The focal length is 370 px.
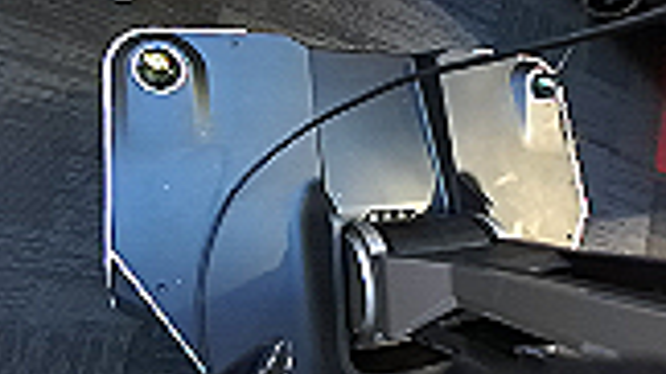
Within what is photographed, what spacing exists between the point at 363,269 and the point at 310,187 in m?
0.128

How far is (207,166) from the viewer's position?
0.401 meters

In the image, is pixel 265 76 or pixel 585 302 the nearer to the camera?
pixel 585 302

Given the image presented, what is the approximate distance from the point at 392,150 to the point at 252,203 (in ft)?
0.700

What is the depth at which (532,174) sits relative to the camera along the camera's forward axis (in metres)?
0.548

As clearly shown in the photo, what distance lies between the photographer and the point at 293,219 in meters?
0.420

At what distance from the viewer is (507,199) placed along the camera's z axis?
1.716 ft

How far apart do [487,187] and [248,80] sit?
34.7 centimetres

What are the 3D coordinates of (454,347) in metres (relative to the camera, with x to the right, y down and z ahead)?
(0.094, 0.124, 0.281)

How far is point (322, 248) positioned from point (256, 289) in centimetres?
8.3

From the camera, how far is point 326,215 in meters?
0.404

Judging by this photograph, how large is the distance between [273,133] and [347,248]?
0.161m

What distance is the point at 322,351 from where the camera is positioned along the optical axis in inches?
15.64

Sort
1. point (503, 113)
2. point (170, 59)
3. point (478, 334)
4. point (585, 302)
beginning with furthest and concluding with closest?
point (503, 113) > point (170, 59) > point (478, 334) > point (585, 302)

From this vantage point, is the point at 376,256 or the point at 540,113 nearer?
the point at 376,256

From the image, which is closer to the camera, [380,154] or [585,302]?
[585,302]

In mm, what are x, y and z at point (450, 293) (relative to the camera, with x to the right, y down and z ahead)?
(84, 77, 262)

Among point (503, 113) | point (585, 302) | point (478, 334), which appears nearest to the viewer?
point (585, 302)

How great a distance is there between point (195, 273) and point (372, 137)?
283mm

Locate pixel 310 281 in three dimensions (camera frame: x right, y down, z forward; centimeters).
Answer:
(-2.5, 10.6, 40.9)

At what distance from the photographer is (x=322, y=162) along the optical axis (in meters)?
0.470

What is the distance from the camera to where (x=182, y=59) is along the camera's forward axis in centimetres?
40.3

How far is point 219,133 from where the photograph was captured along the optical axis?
1.351 ft
